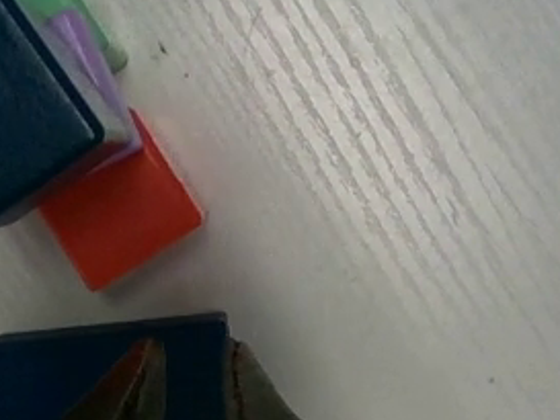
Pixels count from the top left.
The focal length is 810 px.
**Depth of the point at (360, 226) from the viewer (inches)?**
The point at (360, 226) is at a depth of 8.0 inches.

**Depth ordering question: the point at (296, 64) in front of the point at (72, 197) relative to the camera? Answer yes or no.**
No

**What's the depth of the point at (396, 322) in this frame (inches)?**
The photo places the point at (396, 322) at a depth of 8.1 inches.

**If I'm looking through this camera, how far away is the point at (156, 173) (inches)?**
The z-distance from the camera to the point at (156, 173) is 6.7 inches.

